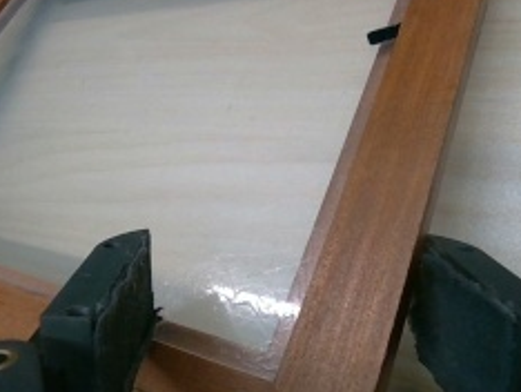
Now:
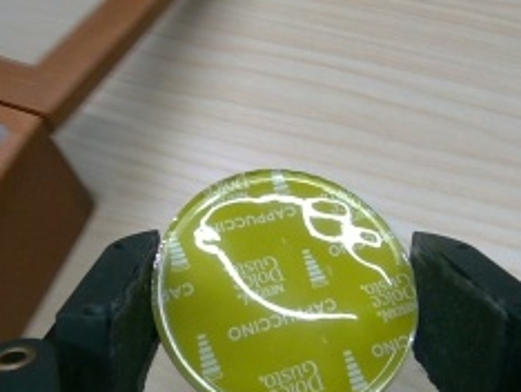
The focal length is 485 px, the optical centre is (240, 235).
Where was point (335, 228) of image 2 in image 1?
out of view
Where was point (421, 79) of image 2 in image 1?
out of view
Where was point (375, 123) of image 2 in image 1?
out of view
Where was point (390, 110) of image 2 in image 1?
out of view
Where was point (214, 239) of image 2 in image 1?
out of view
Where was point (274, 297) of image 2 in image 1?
out of view
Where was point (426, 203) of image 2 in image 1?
out of view
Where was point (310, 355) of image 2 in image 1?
out of view
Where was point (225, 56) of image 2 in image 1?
out of view
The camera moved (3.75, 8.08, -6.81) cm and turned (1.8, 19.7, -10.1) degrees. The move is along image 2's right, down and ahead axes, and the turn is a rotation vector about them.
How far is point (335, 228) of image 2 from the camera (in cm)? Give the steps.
In image 1: out of view, so can't triangulate
Estimated depth: about 8.8 cm
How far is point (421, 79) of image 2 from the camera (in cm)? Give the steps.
In image 1: out of view, so can't triangulate
Estimated depth: about 20.0 cm
